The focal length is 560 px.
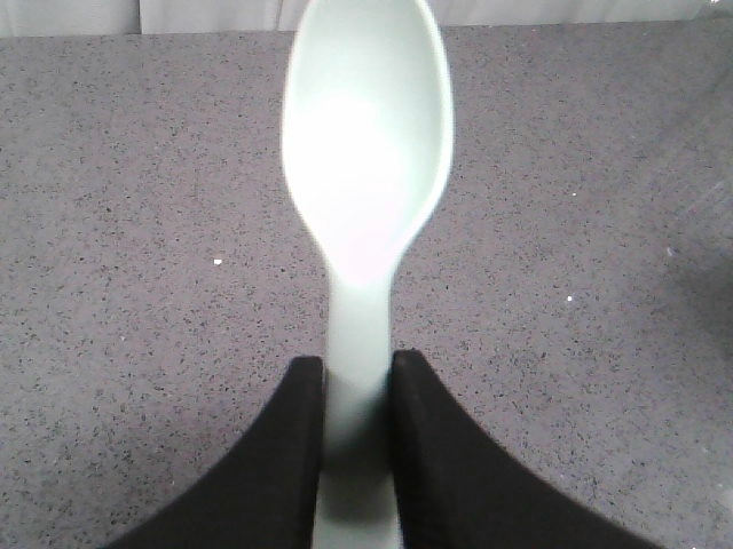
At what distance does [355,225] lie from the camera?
0.467 ft

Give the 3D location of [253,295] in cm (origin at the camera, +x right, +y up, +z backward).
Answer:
(-7.5, -3.4, -42.5)

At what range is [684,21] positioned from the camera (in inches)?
31.61

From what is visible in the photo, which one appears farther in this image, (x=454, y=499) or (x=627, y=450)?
(x=627, y=450)

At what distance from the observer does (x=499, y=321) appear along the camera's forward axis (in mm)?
461

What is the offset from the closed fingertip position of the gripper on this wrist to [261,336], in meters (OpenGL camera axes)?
(-0.066, -0.032, -0.288)

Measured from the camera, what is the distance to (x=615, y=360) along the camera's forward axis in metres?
0.464

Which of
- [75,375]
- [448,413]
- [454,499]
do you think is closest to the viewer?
[454,499]

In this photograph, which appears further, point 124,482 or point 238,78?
point 238,78

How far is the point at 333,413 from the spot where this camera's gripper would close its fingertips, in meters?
0.011

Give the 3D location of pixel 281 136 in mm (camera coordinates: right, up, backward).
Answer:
(-66, 104, -518)

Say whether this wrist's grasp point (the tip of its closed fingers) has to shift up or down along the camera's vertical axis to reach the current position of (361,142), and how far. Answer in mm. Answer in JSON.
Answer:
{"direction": "up", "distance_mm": 59}

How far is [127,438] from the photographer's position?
0.352m

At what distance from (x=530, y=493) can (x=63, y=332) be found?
1.230 feet

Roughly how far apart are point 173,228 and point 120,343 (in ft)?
0.328

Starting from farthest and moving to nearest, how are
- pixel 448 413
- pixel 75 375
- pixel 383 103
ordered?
pixel 75 375
pixel 383 103
pixel 448 413

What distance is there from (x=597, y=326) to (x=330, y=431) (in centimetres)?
42.3

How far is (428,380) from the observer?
105mm

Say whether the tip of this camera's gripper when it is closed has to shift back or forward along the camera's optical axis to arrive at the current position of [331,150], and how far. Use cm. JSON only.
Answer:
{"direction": "forward", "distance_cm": 3.2}

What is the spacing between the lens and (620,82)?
2.248 ft

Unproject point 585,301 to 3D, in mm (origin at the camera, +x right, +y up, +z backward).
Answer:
(199, -43, -491)

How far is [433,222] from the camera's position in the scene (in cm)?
50.4

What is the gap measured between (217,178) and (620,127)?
44.6 cm

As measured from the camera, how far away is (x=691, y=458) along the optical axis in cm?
43.0

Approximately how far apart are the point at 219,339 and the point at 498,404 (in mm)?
208

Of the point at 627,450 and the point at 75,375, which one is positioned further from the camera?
the point at 627,450

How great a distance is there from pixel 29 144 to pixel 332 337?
1.426 ft
